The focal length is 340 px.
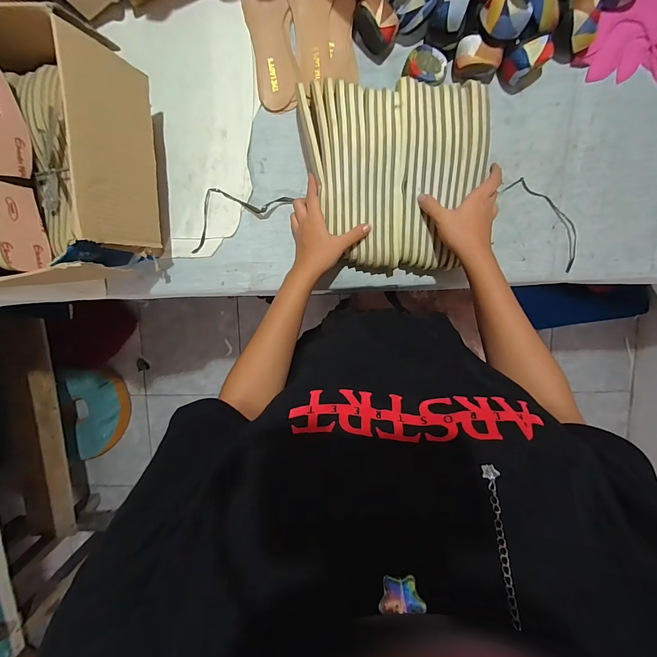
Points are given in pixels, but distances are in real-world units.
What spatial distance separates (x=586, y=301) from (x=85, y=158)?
137.7cm

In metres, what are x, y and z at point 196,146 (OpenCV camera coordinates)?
(-0.206, -0.283, 0.522)

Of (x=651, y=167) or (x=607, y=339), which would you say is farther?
(x=607, y=339)

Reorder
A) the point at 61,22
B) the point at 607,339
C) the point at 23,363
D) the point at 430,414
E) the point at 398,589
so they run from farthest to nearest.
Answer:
the point at 607,339 > the point at 23,363 > the point at 61,22 > the point at 430,414 > the point at 398,589

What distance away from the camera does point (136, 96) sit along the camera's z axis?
1.421 ft

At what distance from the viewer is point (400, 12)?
0.46 meters

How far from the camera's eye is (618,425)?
1256 mm

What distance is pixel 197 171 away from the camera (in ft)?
1.73

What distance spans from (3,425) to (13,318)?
1.131 ft

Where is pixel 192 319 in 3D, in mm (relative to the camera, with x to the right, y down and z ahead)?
(-540, -35, 1333)

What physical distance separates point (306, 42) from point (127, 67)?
251 millimetres

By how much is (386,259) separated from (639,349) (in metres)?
1.25

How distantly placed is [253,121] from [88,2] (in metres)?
0.27

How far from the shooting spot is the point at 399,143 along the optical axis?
1.442 feet

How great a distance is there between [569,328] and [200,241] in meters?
1.33

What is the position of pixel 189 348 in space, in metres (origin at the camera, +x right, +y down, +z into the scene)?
(-0.563, 0.083, 1.356)

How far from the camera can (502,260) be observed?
21.16 inches

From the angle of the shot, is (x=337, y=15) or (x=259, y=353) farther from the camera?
(x=337, y=15)

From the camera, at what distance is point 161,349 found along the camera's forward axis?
135.2 centimetres

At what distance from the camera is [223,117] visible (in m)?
0.52

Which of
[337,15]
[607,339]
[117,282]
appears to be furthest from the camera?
[607,339]

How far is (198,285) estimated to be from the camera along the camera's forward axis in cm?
55.3
